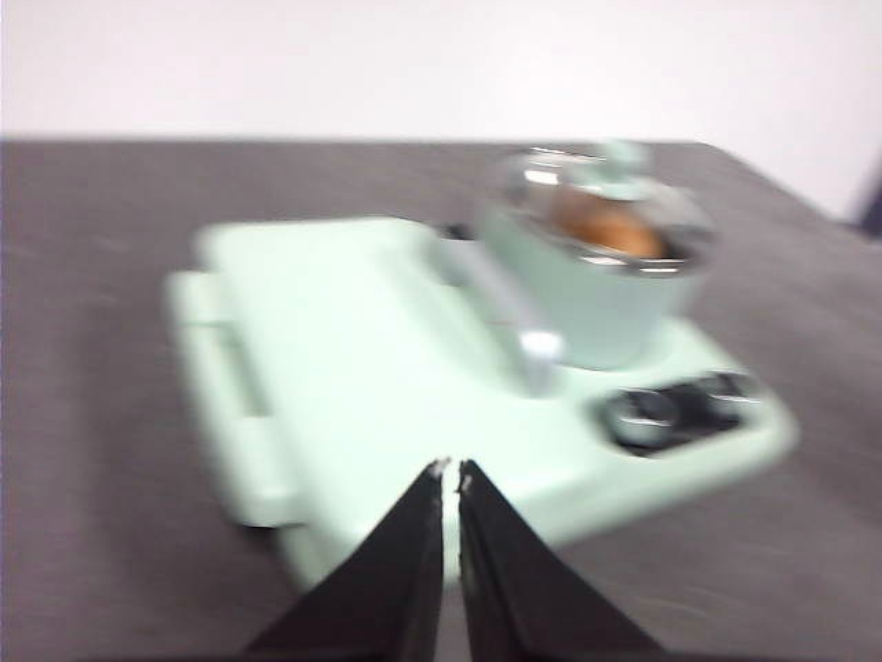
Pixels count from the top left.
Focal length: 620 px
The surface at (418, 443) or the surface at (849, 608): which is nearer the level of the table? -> It's the surface at (849, 608).
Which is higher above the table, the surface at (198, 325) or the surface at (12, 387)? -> The surface at (198, 325) is higher.
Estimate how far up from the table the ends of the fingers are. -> The drop is 22.5 cm.
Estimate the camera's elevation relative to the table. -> The camera is at 32.3 cm.
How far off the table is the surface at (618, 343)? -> Its height is 8.0 cm.
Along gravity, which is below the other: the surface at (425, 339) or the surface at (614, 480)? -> It's the surface at (614, 480).
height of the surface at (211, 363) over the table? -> It's 7.2 cm up.
